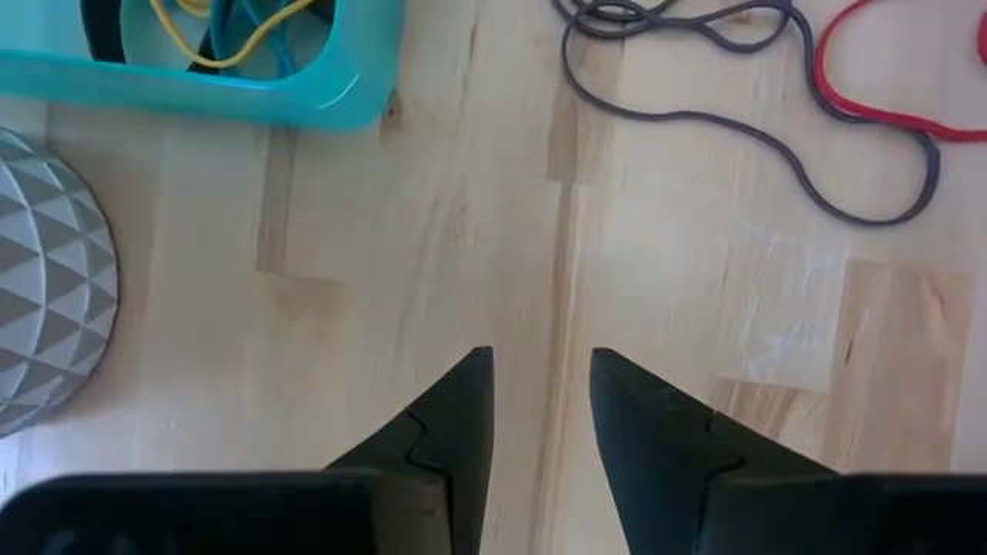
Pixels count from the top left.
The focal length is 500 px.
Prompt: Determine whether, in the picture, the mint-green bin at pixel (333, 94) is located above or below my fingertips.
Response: above

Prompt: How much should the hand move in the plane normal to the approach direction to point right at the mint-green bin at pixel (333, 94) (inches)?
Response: 2.3 inches left / 2.3 inches up

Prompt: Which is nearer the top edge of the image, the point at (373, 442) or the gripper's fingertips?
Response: the gripper's fingertips

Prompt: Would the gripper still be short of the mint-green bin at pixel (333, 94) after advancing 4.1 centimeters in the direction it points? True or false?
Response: true

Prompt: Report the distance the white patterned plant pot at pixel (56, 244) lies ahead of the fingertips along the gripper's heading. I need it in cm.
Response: roughly 6.6 centimeters

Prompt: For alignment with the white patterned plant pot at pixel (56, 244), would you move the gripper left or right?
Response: left

